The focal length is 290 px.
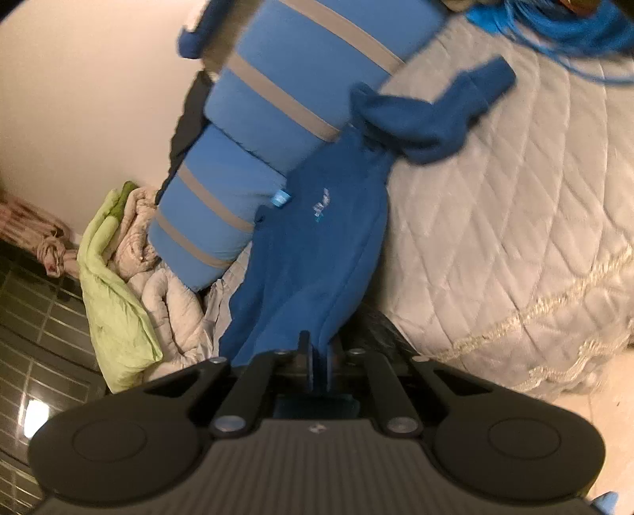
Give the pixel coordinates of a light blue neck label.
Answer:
(279, 197)

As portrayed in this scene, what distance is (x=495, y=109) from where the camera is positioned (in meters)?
0.263

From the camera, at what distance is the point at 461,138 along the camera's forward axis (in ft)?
0.935

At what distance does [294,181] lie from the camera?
69.2 centimetres

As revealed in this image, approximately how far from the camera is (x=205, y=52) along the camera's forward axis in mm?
605

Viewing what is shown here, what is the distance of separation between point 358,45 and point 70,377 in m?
2.105

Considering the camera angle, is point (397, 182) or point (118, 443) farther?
point (397, 182)

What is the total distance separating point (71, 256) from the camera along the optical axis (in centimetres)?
135.7

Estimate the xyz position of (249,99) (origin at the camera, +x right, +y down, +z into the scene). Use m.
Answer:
(-0.151, -0.395, 0.602)

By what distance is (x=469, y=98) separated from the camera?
0.880ft

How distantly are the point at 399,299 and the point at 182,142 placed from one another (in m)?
0.787

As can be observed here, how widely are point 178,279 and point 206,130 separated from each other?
1.836 ft

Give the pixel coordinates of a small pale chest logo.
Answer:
(322,204)

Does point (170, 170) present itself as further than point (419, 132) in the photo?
Yes

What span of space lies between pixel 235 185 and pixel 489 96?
0.670 m

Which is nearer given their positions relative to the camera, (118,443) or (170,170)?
(118,443)

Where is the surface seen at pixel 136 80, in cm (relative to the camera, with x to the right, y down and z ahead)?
(-67.1, -70.9, 79.6)

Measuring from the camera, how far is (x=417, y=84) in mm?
408

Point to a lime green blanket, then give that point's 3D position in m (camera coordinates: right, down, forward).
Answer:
(115, 293), at (-0.673, 0.085, 0.836)

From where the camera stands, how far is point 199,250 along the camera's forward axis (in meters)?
0.938
